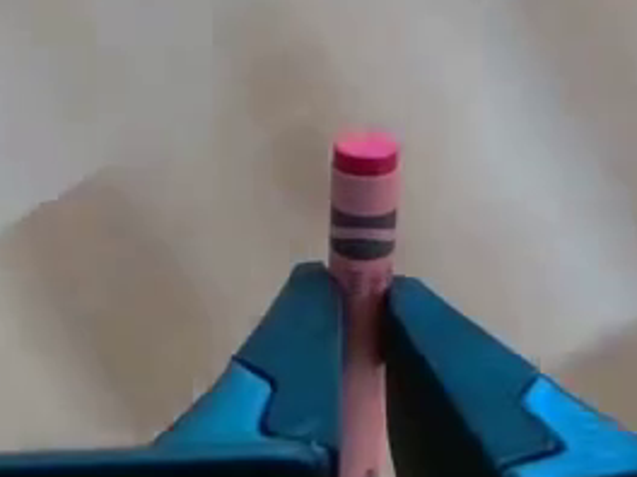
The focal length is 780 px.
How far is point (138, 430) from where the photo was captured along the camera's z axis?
20.1 cm

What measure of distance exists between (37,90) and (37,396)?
77mm

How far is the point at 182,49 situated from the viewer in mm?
192

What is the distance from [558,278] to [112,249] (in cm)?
11.2

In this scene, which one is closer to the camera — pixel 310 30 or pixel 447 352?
pixel 447 352

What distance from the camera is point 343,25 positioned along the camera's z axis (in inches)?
7.57

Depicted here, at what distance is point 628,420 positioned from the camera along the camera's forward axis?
204 mm

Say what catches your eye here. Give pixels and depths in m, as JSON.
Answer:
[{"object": "red crayon", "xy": [363, 222], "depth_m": 0.095}]

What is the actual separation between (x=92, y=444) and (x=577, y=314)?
0.415 feet

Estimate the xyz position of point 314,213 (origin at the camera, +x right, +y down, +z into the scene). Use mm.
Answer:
(-1, -7, 197)

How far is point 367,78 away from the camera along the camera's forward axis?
19.4cm

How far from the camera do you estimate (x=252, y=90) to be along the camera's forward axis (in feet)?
0.63

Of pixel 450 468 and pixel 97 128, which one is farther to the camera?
pixel 97 128

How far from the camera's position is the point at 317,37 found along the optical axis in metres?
0.19

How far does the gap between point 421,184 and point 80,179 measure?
85mm

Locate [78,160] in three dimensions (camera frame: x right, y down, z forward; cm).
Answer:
(-6.0, -2.0, 19.3)

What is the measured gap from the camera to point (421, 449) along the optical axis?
82 mm
